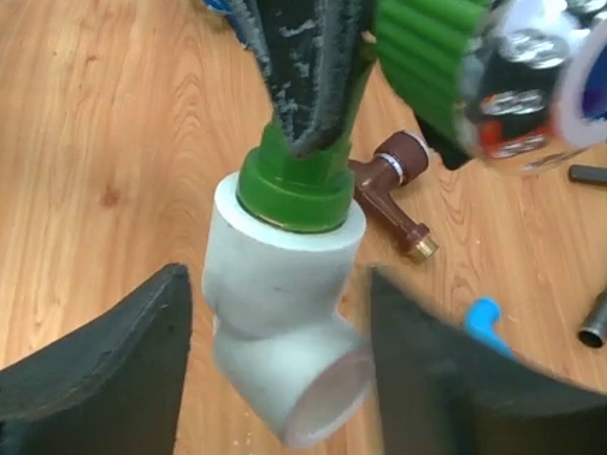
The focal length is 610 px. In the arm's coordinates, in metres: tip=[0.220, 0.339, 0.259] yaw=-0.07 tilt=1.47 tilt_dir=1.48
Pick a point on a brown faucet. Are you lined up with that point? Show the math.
Brown faucet: at (399, 160)
Spot straight below the gripper: (254, 284)
Gap right in the picture ~ 0.149 m
Gap up in the picture ~ 0.220 m
Picture right, in the arm's axes = (cos(yaw), sin(yaw)) = (cos(-0.07), sin(-0.07)) = (0.998, -0.070)
Picture up, in the arm's axes = (-sin(yaw), cos(yaw)) = (0.070, 0.998)
Move = gap right * picture right + gap up * picture up = 0.149 * (0.998, -0.070) + 0.220 * (0.070, 0.998) = (0.164, 0.209) m
Target = tip + move = (0.220, 0.339) + (0.164, 0.209) = (0.384, 0.548) m
Length of the move = sqrt(0.164**2 + 0.209**2) = 0.266 m
Lined up (within 0.02 m)? 0.266 >= 0.02, so no
